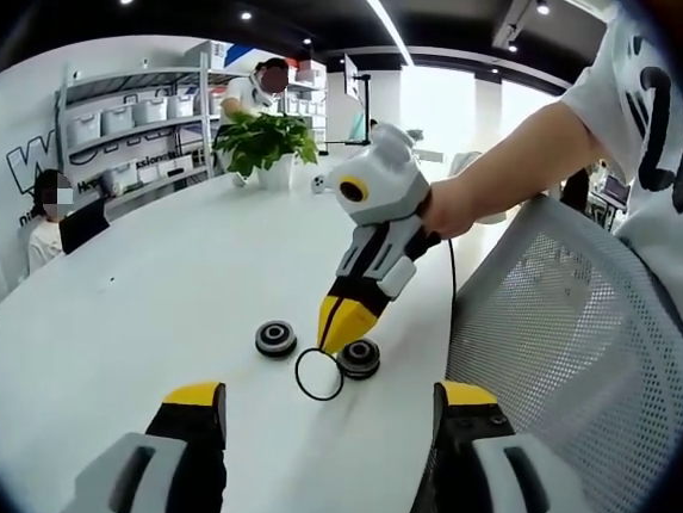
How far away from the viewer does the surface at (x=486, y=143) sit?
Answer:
Close to 4.13 metres.
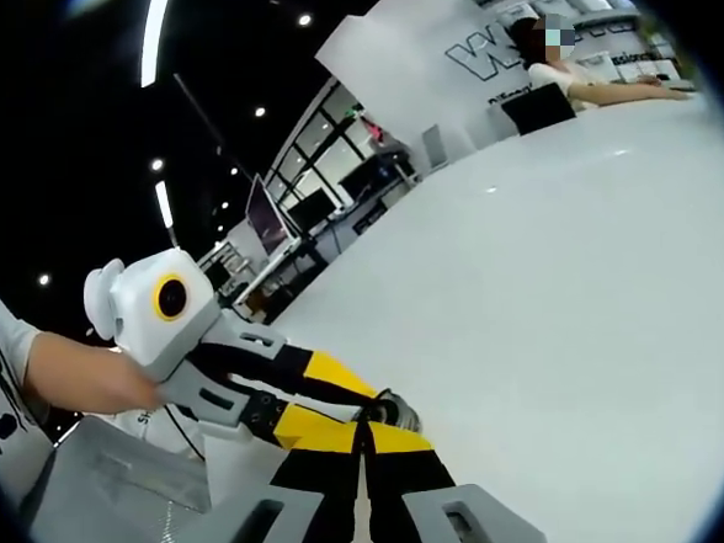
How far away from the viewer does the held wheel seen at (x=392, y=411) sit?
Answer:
Close to 0.13 metres.
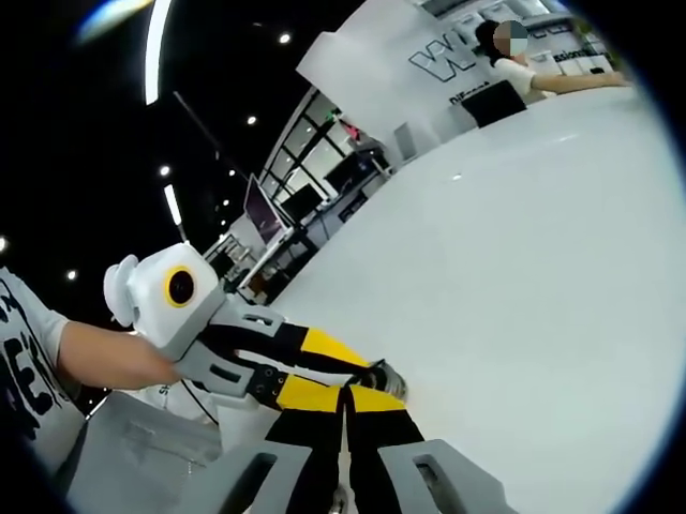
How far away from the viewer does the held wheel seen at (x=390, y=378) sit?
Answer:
Close to 0.13 metres.
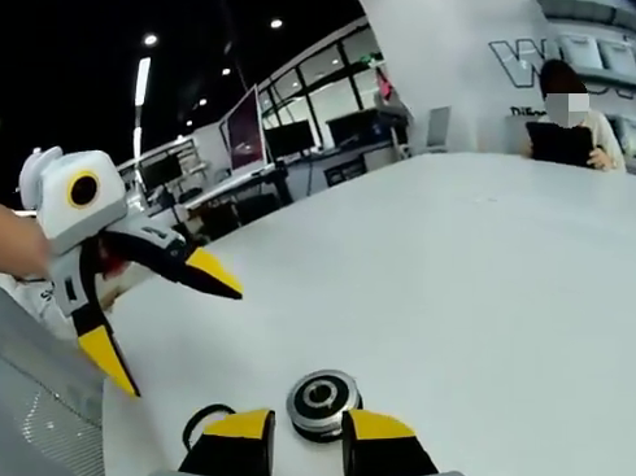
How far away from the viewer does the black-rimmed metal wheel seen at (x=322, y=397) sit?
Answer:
Close to 0.13 metres.
